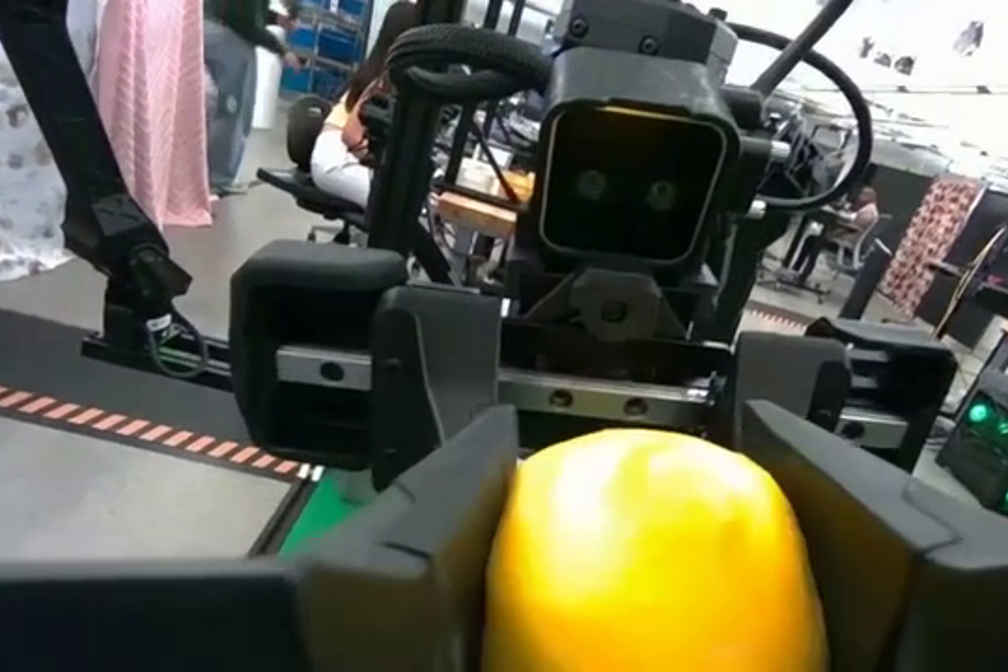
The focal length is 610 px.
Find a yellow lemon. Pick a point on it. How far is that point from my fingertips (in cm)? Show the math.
Where the fingertips would meet: pixel (622, 440), depth ≈ 10.9 cm
Yellow lemon: pixel (650, 572), depth ≈ 7.0 cm
Ahead = object depth - fingertip depth = 7.0 - 10.9 = -3.9 cm
Right of the fingertips ≈ 0.0 cm
Down from the fingertips ≈ 0.9 cm
Distance = sqrt(ahead^2 + right^2 + down^2) = sqrt((-3.9)^2 + 0.0^2 + 0.9^2) = 4.0 cm
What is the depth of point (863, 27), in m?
5.073
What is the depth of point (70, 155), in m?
0.542
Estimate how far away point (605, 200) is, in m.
0.159
